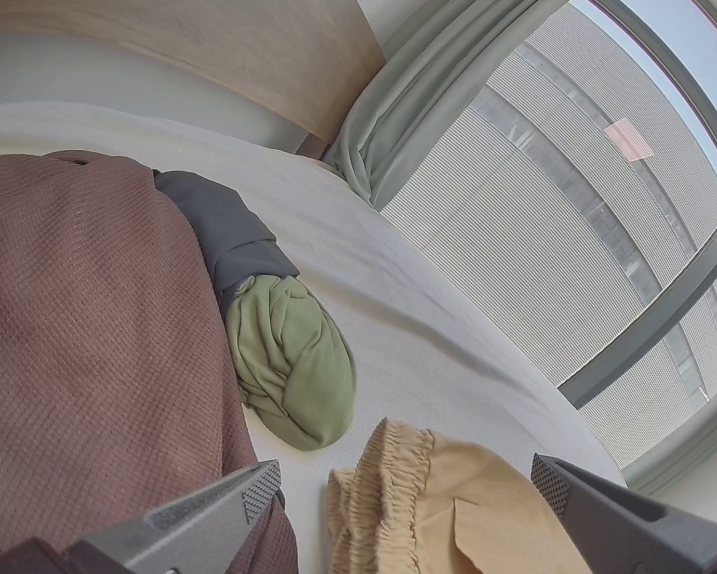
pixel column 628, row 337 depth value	889 mm
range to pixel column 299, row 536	108 mm
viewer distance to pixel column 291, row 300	195 mm
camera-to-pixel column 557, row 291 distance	1011 mm
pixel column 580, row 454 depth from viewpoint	485 mm
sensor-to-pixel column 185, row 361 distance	116 mm
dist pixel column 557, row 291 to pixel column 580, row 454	748 mm
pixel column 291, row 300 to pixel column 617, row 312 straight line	1472 mm
